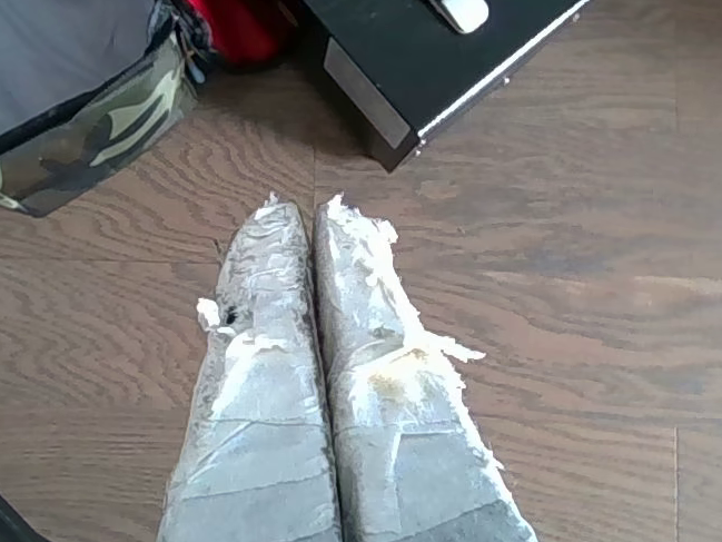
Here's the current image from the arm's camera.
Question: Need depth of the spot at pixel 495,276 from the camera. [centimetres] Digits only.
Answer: 65.2

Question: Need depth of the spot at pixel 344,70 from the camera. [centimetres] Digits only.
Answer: 53.4

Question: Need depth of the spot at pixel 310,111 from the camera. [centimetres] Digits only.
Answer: 64.1

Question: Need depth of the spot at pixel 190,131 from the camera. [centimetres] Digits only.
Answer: 62.5

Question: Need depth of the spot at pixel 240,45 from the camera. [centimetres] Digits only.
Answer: 61.7

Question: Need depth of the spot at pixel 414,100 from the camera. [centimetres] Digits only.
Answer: 50.5

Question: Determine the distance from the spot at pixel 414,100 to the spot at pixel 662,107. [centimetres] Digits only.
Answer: 29.0

